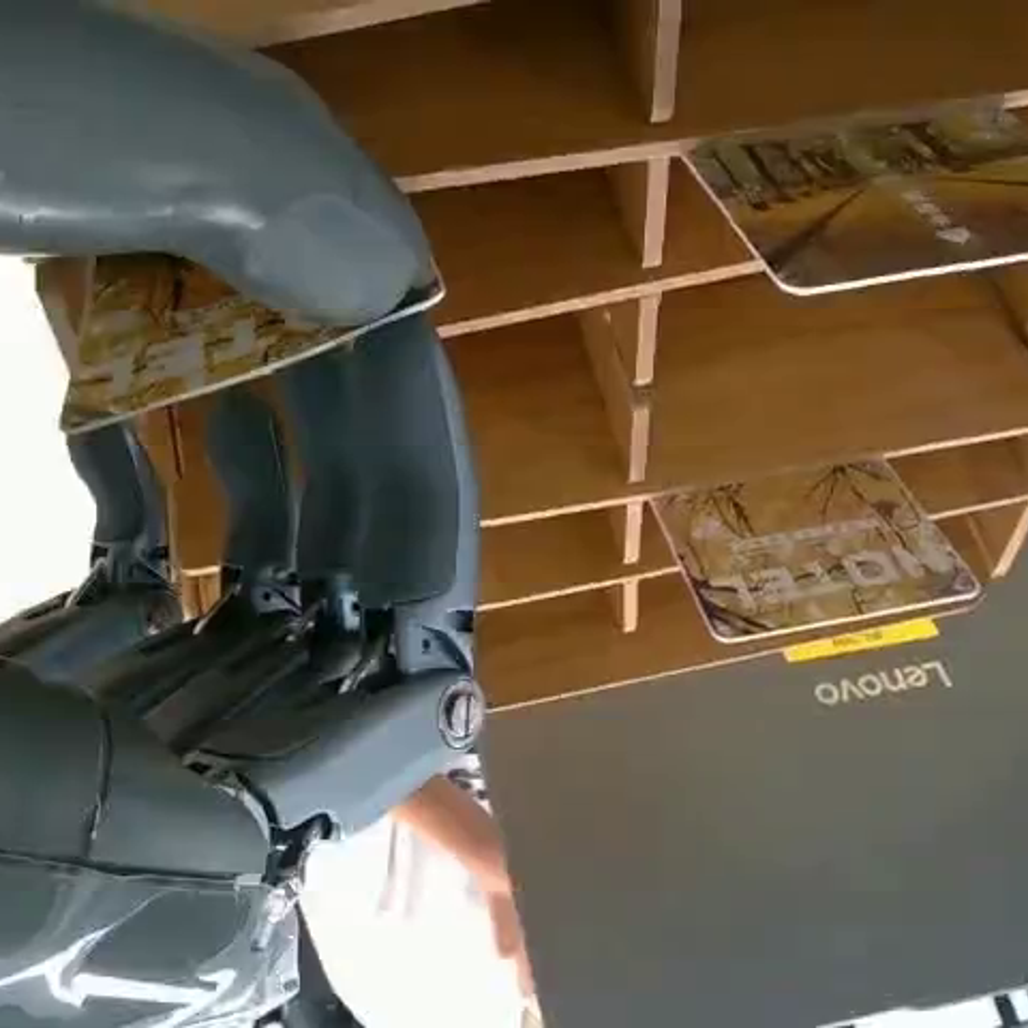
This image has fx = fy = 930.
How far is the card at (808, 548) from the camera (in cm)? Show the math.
Real span ≈ 5.5 cm
Endpoints: (683, 571), (936, 526)
Span in pixels = sqrt((936 - 683)^2 + (571 - 526)^2) = 257 px
Distance = focal length * real span / span in pixels = 930 * 5.5 / 257 = 19.9 cm
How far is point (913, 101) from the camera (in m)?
0.153
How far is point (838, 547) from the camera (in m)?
0.192
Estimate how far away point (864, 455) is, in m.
0.206
